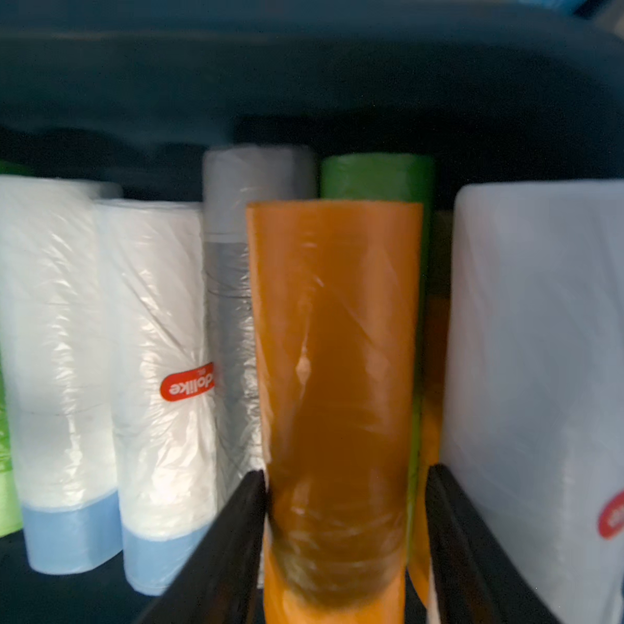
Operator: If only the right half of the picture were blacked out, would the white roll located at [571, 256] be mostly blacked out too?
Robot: yes
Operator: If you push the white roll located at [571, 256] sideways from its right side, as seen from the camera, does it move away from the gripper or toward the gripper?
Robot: toward the gripper
